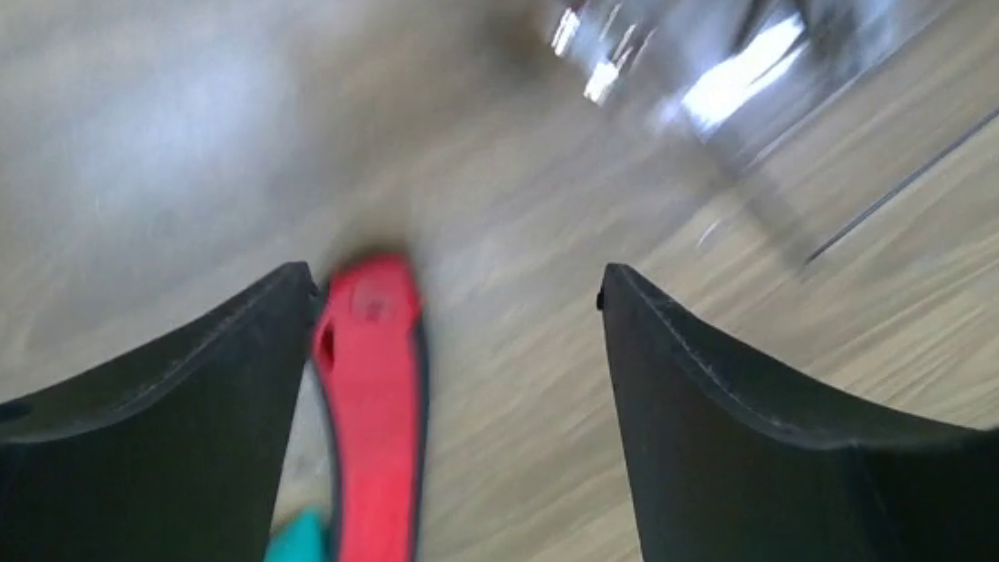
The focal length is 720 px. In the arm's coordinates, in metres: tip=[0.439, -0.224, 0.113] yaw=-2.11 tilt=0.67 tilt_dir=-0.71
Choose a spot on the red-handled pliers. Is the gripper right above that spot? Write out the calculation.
Red-handled pliers: pixel (372, 426)
Going straight down, the gripper lands at: (428, 188)
Gap right in the picture ≈ -0.021 m
Gap up in the picture ≈ -0.074 m
Picture right, in the arm's axes = (cos(yaw), sin(yaw)) = (cos(-2.11), sin(-2.11)) = (-0.513, -0.858)
Picture up, in the arm's axes = (-sin(yaw), cos(yaw)) = (0.858, -0.513)
Move = gap right × picture right + gap up × picture up = -0.021 × (-0.513, -0.858) + (-0.074) × (0.858, -0.513) = (-0.053, 0.056) m
New position = tip + move = (0.439, -0.224) + (-0.053, 0.056) = (0.386, -0.168) m
Length of the move = √((-0.053)² + 0.056²) = 0.077 m
Lined up (within 0.02 m)? 0.077 ≥ 0.02, so no
